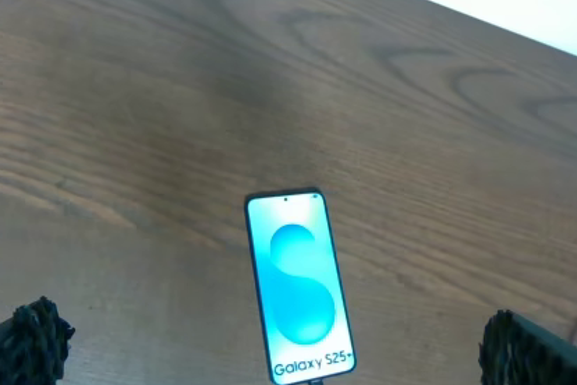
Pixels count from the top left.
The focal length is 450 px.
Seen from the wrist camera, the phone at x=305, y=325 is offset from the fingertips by 1.1 in to the right.
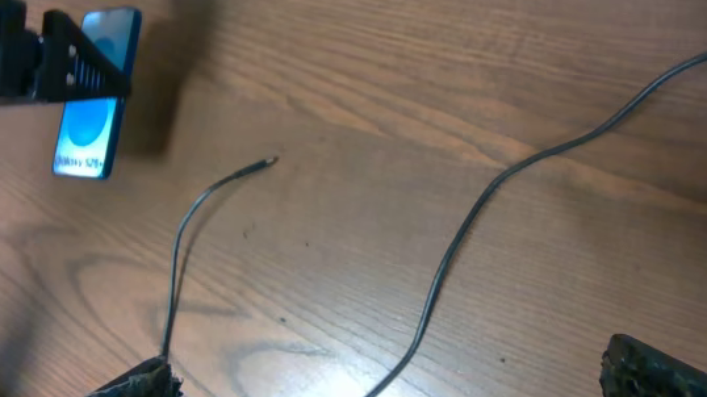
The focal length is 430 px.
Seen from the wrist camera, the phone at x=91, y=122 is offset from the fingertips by 9.8 in to the left.
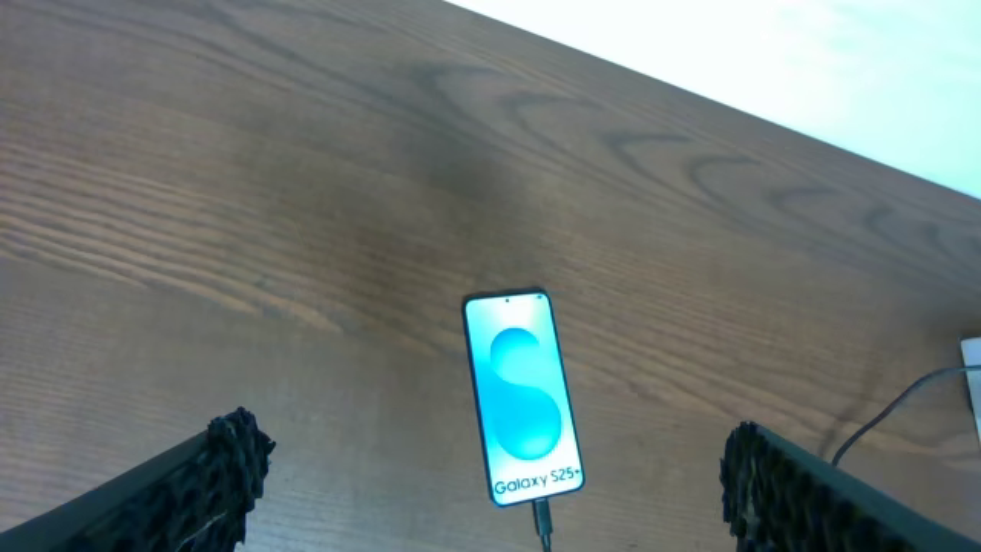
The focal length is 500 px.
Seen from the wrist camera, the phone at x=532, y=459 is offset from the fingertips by 1.1 in to the right.
